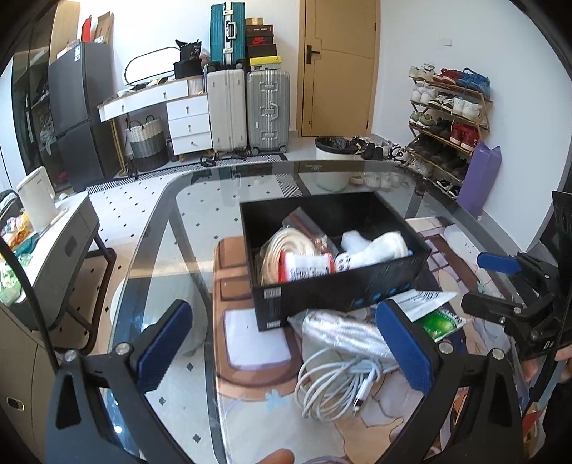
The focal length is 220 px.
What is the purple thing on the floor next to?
The shoe rack

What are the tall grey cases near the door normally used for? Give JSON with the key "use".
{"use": "carrying clothes and belongings when travelling"}

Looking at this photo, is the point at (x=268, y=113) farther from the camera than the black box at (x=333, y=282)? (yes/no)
Yes

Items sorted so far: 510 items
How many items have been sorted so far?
So far, 510 items have been sorted.

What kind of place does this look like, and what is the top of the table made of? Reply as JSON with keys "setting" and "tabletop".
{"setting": "room in a home", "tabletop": "glass"}

